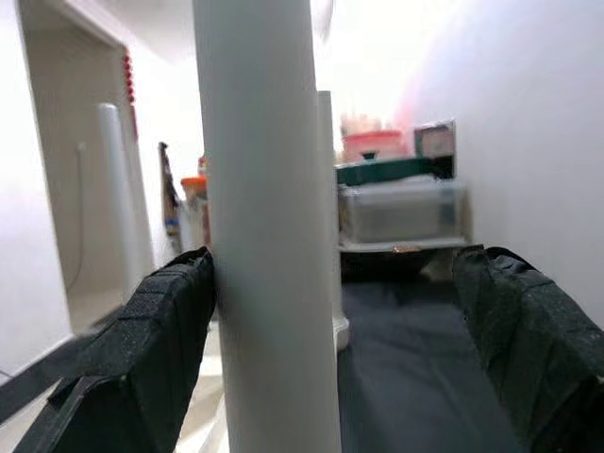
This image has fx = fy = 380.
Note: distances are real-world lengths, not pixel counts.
The distance separating the point at (164, 340) and the point at (487, 366) is roughly 67 millimeters.
The distance separating the point at (426, 351) and the point at (560, 397) is roughly 575 millimeters.
The distance separating the point at (272, 27) and the point at (401, 416) is roughly 471 millimeters.
In camera coordinates, the point at (401, 416) has a depth of 450 millimeters.
The camera sees the point at (560, 397) at a depth of 62 millimeters.
The depth at the point at (217, 235) is 95 millimeters.
Of the point at (164, 340) and the point at (426, 351), the camera is farther from the point at (426, 351).
